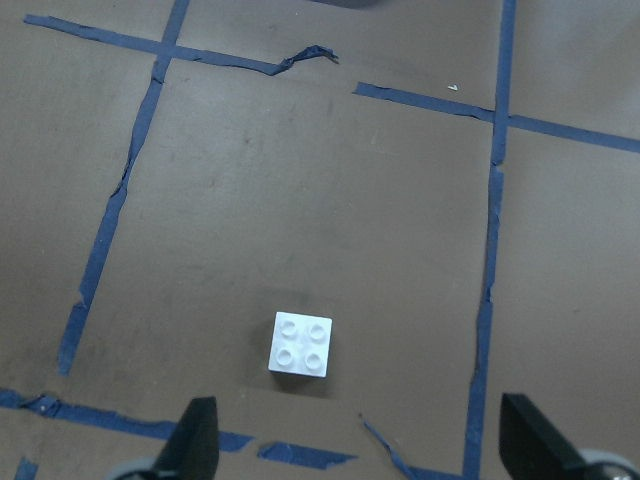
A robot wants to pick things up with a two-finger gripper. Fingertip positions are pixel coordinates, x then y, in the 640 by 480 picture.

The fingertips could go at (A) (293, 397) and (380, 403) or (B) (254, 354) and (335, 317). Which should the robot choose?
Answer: B

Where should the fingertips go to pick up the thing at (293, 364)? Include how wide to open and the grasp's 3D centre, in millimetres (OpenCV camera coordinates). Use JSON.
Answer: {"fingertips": [[253, 339], [345, 351]], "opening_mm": 54, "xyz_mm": [-13, 61, 269]}

